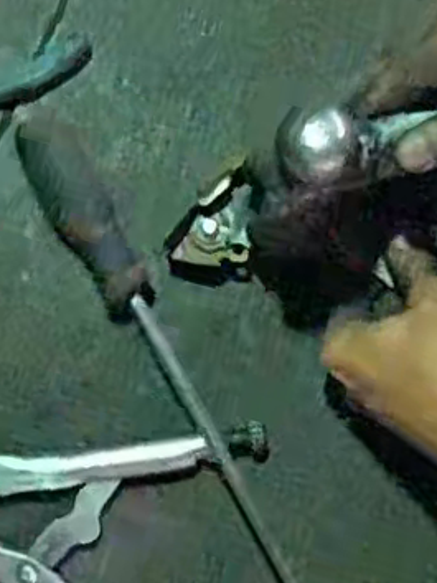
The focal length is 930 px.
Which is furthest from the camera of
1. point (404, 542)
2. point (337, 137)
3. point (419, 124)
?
point (404, 542)

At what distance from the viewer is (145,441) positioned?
506 millimetres

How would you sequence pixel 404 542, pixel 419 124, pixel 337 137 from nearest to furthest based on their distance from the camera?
pixel 337 137 → pixel 419 124 → pixel 404 542

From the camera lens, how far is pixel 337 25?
54.2 centimetres

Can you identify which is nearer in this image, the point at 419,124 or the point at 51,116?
the point at 419,124

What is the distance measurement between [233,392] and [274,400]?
2.3 centimetres

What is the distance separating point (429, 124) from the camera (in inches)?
15.78

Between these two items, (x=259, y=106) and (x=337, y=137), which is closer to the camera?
(x=337, y=137)

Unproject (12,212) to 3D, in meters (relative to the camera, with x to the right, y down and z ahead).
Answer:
(-0.118, -0.045, 0.526)

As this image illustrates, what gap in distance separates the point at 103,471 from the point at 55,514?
0.038 meters

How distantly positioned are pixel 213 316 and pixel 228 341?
0.61 inches

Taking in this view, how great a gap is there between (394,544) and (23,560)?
0.188 meters

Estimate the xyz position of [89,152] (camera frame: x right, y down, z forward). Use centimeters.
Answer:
(-7.4, -7.9, 52.4)

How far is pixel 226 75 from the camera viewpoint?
538 millimetres

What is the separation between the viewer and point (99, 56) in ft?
1.750

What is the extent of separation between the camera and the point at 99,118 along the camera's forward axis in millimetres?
529

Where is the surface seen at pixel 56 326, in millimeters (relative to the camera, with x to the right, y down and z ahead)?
(-91, 19, 525)

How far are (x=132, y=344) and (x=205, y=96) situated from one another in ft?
0.488

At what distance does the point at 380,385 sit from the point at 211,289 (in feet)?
0.413

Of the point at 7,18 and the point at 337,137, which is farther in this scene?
the point at 7,18

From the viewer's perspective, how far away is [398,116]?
0.405 metres

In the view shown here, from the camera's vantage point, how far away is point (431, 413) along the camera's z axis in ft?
1.351

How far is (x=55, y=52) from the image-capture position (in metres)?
0.530
